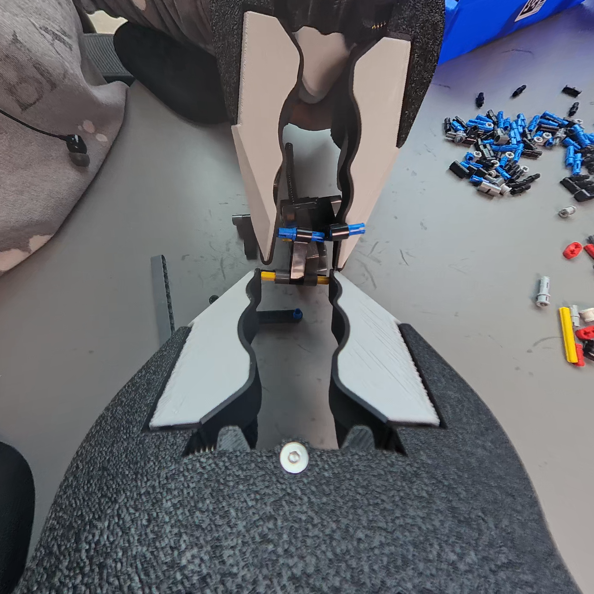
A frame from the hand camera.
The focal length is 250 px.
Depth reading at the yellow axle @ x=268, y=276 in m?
0.138 metres.
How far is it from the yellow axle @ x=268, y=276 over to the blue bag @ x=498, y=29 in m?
0.399 metres.
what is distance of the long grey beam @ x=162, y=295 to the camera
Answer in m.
0.176 metres.
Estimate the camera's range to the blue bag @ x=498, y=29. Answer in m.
0.277 metres.
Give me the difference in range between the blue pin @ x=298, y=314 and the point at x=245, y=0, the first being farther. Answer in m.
0.067 metres.
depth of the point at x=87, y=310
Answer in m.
0.178 metres.
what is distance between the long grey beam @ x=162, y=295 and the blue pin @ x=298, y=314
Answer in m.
0.097 metres.
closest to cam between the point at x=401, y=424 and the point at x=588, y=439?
The point at x=401, y=424.
